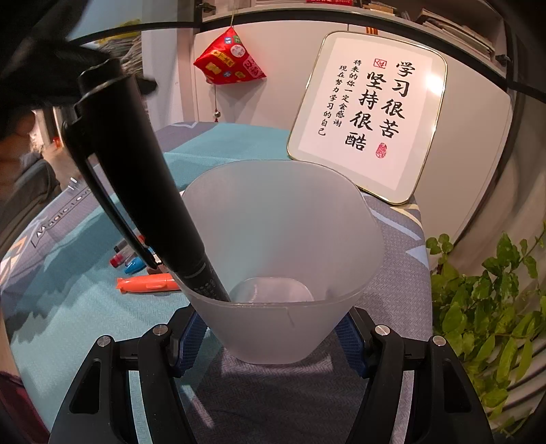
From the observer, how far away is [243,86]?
54.5 centimetres

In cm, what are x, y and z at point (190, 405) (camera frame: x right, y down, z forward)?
(-4.7, 10.0, 8.6)

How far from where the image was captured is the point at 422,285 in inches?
5.84

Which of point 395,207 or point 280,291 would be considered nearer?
point 280,291

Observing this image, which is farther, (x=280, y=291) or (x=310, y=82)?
(x=310, y=82)

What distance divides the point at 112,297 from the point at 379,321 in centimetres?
20.9

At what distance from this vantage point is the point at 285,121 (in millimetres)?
583

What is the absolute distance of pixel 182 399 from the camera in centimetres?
8.8

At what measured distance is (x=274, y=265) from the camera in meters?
0.14

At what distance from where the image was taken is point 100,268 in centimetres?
15.0

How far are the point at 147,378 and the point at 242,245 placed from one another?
90mm

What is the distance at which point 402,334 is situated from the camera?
0.12 m

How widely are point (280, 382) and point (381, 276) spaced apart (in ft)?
0.38

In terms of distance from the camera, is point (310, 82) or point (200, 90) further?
point (200, 90)

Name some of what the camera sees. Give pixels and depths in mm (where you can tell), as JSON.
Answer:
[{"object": "red-capped pen", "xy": [117, 261], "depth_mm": 155}, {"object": "black pen", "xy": [143, 178], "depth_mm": 34}, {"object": "green plant", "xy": [484, 307]}, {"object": "blue pen", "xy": [135, 265], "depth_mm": 152}, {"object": "orange marker", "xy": [148, 284], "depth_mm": 135}, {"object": "red pouch", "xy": [228, 59], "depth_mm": 407}]

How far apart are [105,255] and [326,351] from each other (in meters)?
0.21

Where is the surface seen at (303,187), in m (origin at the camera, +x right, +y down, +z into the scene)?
(0.017, -0.024, 0.108)

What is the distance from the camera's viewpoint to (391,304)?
13.8 centimetres
